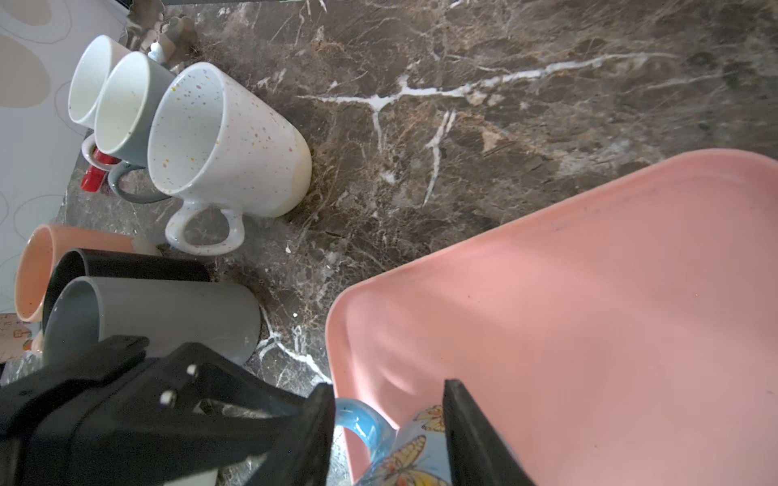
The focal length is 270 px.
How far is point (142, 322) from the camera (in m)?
0.175
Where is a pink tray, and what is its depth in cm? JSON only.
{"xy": [598, 316], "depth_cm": 15.2}
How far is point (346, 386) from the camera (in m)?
0.206
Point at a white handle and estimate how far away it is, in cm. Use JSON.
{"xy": [193, 208], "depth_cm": 19.4}
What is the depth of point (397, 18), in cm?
24.5
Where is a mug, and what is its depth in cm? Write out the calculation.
Location: (228, 152)
Edge pixels: (165, 233), (265, 104)
Size in pixels = sqrt((265 - 165)^2 + (233 - 104)^2) = 163 px
Real size ≈ 11.1 cm
Depth = focal length * real size / size in pixels = 270 * 11.1 / 163 = 18.4 cm
